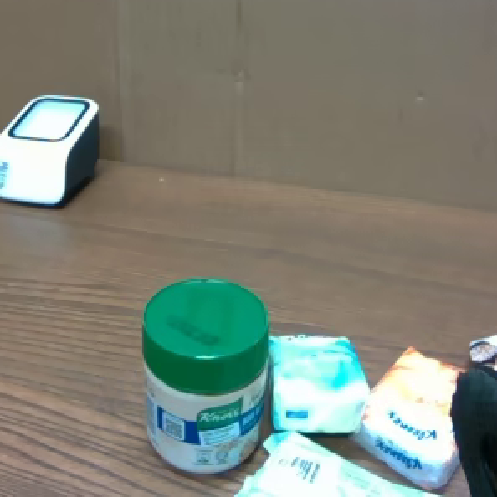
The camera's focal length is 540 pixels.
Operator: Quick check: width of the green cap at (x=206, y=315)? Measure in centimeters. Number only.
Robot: 6.0
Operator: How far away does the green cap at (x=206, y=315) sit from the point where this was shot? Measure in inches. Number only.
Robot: 10.8
